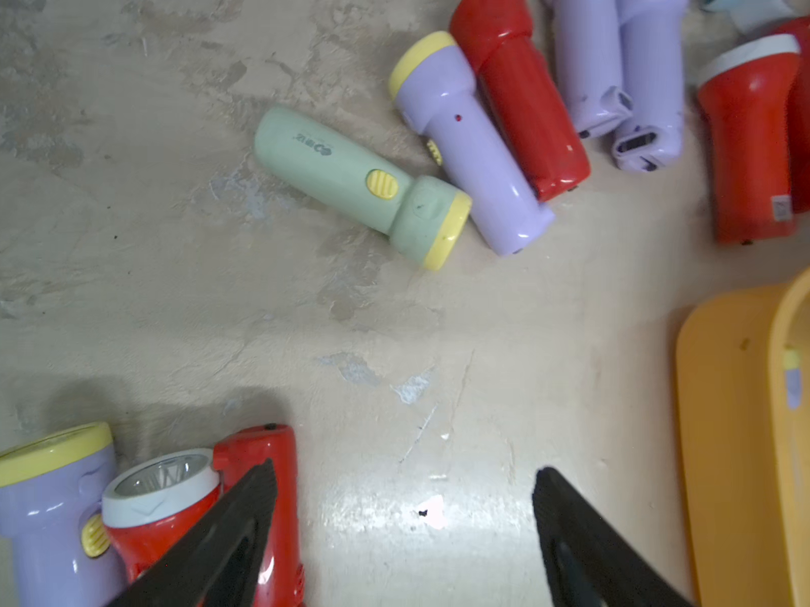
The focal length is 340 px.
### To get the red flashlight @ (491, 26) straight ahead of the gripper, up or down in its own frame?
up

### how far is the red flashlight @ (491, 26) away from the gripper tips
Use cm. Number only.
22.9

